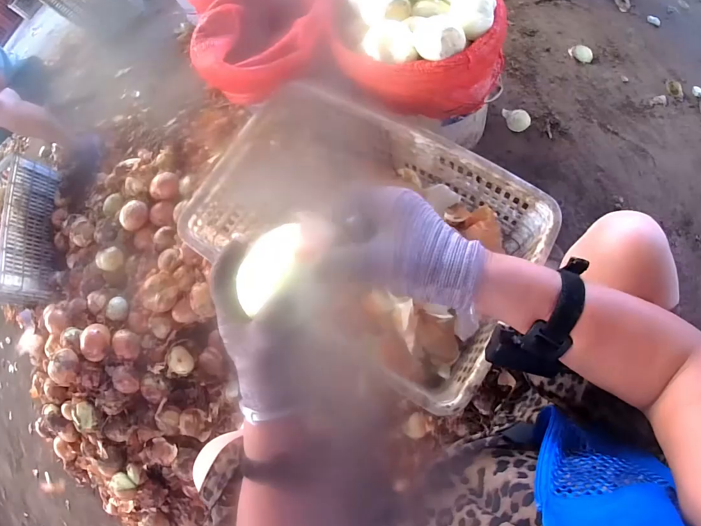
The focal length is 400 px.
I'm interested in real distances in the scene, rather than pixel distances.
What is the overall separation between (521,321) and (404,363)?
40.1 centimetres

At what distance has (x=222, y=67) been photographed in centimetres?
60.5

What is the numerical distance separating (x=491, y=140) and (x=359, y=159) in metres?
0.35

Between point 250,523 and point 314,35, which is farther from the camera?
point 314,35

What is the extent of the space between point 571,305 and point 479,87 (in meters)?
0.48

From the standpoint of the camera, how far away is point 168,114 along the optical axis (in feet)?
3.62

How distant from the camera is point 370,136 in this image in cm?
72.1

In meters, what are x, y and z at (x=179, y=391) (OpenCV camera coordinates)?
(-0.433, 0.328, 0.898)

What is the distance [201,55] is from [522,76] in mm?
776

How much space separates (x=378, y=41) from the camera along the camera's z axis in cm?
53.9

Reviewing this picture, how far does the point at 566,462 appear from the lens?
0.24 metres

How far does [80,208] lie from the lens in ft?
3.65

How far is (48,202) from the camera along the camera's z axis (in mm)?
1109

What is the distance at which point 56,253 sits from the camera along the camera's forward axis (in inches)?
42.53

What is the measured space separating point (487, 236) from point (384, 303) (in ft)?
0.72

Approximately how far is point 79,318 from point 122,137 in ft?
2.17

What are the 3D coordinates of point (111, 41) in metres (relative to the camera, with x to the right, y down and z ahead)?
(-1.132, -1.084, 1.417)

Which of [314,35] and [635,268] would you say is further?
[314,35]

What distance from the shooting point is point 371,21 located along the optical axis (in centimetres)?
55.5

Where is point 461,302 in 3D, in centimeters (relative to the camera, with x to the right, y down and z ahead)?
(8.1, 2.8, 27.7)
